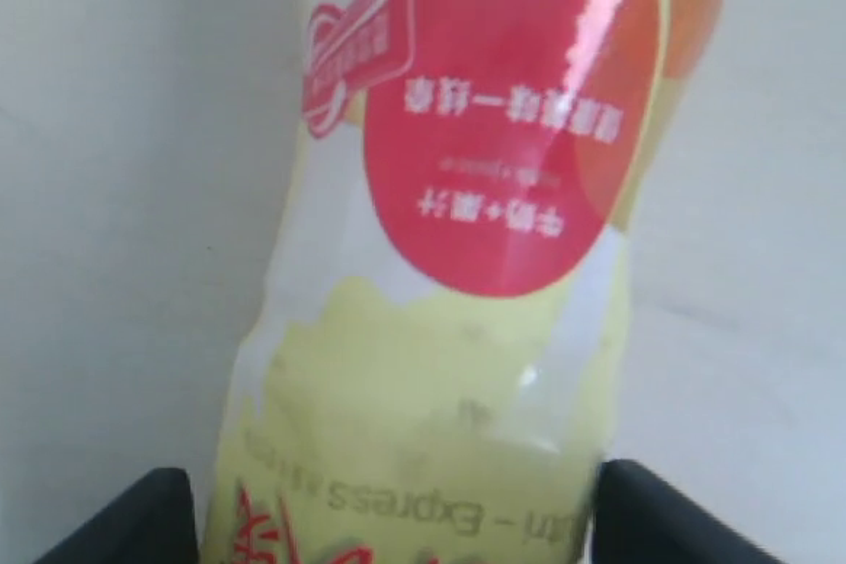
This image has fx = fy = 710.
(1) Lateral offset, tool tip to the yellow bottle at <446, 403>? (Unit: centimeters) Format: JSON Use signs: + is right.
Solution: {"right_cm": 0.6}
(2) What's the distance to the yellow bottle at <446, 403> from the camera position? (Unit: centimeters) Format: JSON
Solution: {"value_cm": 8.7}
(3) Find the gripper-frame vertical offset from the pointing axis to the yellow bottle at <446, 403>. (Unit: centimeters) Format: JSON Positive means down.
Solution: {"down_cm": -3.4}
